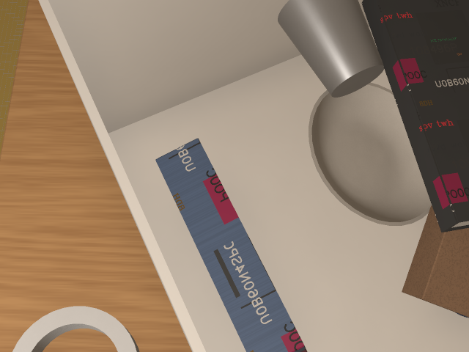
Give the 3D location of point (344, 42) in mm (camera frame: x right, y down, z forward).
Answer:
(83, -100, 457)

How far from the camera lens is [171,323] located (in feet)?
1.704

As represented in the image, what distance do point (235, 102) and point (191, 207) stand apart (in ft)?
0.587

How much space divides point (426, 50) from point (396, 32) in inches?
1.04

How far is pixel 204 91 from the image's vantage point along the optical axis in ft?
1.973

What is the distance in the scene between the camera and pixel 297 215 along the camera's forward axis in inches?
21.90

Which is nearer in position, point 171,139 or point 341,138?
point 341,138

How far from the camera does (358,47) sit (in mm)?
457

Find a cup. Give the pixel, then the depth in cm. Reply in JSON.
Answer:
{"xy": [333, 42], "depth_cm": 45.9}

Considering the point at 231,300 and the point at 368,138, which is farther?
the point at 368,138

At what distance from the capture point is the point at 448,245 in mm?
453

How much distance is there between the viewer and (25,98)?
606 millimetres

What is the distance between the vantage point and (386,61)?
46.6cm

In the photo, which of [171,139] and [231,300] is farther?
[171,139]

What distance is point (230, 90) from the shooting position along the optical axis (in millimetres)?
609

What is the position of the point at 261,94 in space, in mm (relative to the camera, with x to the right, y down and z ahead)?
(28, -82, 607)

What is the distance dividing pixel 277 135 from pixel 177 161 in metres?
0.149

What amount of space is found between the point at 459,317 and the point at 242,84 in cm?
29.8
